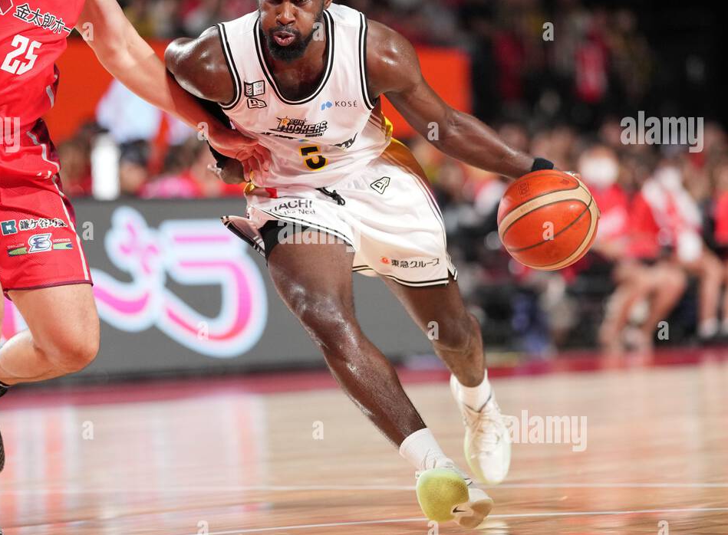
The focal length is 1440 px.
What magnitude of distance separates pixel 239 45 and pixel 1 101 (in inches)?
36.4

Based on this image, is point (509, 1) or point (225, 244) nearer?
point (225, 244)

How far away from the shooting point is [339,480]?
20.9 feet

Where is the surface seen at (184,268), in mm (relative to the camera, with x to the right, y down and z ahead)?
(-1411, 9, 11250)

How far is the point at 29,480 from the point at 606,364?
7.30 m

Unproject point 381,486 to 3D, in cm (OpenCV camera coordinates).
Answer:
(8, 93, 613)

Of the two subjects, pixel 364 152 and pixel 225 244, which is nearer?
pixel 364 152

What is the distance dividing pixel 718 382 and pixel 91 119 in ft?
19.2

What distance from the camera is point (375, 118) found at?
5.68 meters

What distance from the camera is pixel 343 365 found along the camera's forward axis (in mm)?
4918

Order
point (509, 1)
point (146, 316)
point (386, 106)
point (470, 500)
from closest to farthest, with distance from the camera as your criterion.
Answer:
point (470, 500) → point (146, 316) → point (386, 106) → point (509, 1)

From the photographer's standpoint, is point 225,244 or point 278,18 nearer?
point 278,18

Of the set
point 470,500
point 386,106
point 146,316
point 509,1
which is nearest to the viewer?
point 470,500

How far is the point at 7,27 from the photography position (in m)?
4.75

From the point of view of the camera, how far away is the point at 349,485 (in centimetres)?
617

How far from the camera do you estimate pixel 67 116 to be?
42.3 feet

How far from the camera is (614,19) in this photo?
20.1 meters

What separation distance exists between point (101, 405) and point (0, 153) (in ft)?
17.5

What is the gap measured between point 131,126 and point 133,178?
183 cm

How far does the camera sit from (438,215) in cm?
571

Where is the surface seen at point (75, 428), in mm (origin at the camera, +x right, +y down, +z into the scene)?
(-1759, 980, 8707)

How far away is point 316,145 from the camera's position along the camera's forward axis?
547 centimetres

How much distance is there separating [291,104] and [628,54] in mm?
15305
